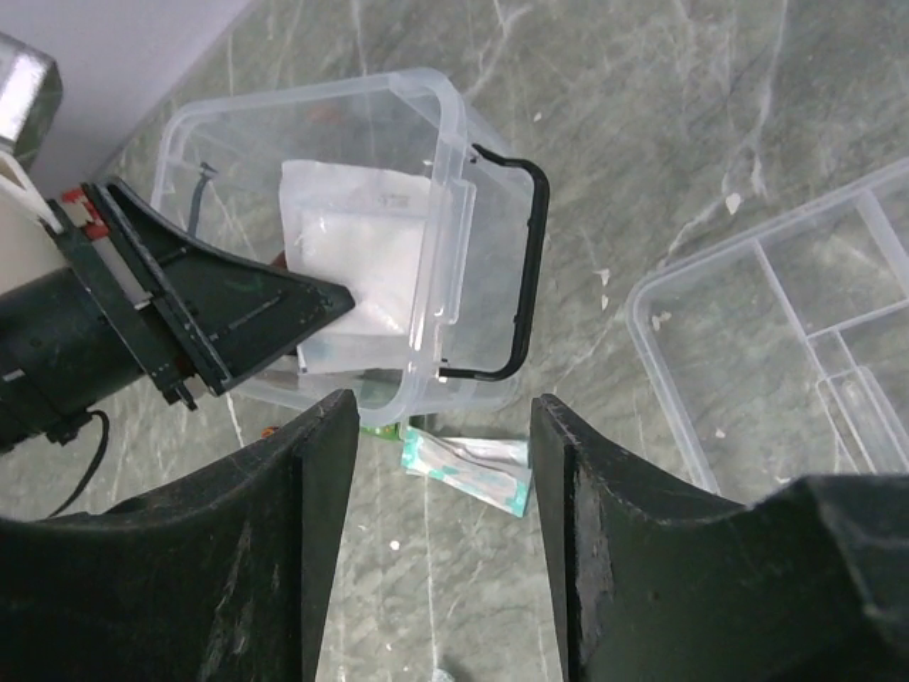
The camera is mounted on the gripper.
Q1. For a loop over y counting up from 0 in top-left-origin pixel coordinates, which is reached first, the teal-edged packet at pixel (469, 468) or the black handle at pixel (529, 270)?
A1. the black handle

Q2. Treating the picture as a map oriented with south at the top, which is further south: the teal-edged packet at pixel (469, 468) or the black handle at pixel (529, 270)?
A2. the black handle

